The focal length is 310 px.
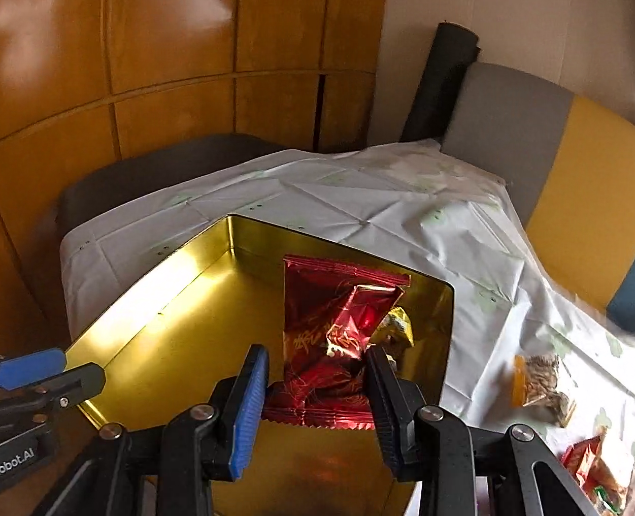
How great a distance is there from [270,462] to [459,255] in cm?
36.6

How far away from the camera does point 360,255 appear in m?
0.329

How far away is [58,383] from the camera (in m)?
0.103

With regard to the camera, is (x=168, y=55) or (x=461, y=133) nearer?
(x=168, y=55)

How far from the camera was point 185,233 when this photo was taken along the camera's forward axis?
0.419 meters

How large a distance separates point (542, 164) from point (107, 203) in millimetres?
1107

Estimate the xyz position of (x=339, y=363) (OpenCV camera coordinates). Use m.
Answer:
(0.008, 0.039, 0.111)

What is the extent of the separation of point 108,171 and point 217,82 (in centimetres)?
42.1

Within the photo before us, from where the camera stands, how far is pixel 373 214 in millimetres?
483

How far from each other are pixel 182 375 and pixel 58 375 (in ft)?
0.481

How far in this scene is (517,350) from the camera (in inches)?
11.71

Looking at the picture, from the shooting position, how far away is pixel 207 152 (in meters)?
0.699

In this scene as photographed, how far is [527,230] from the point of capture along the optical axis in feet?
2.639

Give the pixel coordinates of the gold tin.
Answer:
[175,323]

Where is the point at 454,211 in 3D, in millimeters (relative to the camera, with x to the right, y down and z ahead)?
(228, -79, 485)

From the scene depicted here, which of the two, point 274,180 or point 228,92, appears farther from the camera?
point 228,92

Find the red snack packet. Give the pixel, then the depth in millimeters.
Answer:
[334,338], 113 millimeters

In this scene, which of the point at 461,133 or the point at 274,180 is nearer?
the point at 274,180

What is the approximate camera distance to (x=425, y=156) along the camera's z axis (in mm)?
813
